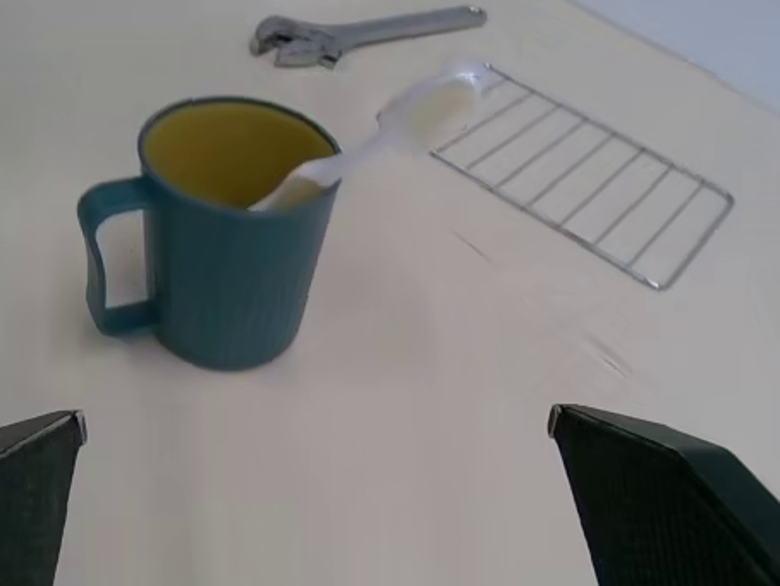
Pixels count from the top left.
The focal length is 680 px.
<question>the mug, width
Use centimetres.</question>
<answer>Something like 9.2 cm.</answer>
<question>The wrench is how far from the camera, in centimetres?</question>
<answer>Estimated at 50.5 cm.</answer>
